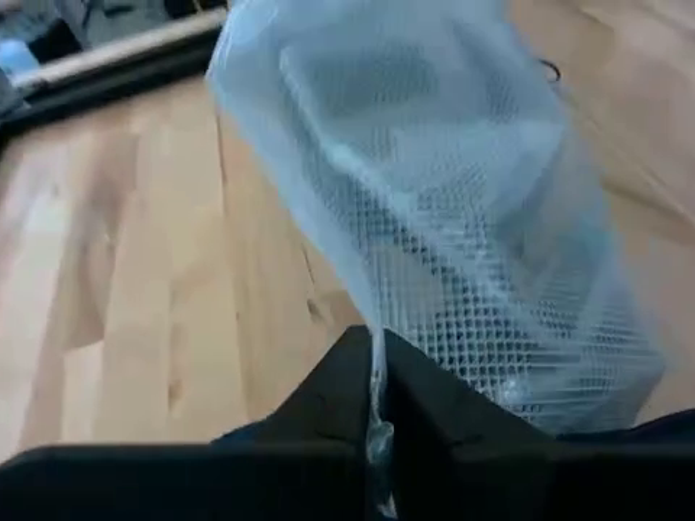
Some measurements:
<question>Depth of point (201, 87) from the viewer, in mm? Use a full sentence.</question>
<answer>The depth of point (201, 87) is 511 millimeters.</answer>
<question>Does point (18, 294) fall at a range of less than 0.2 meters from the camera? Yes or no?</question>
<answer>no</answer>
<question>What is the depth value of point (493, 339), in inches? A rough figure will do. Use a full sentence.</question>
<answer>Point (493, 339) has a depth from the camera of 5 inches.</answer>
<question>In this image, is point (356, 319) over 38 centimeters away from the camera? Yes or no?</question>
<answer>no</answer>
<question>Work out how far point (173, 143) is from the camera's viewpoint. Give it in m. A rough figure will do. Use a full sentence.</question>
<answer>The distance from the camera to point (173, 143) is 0.45 meters.</answer>
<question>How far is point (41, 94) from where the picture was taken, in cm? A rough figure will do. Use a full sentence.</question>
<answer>Point (41, 94) is at a depth of 54 centimeters.</answer>
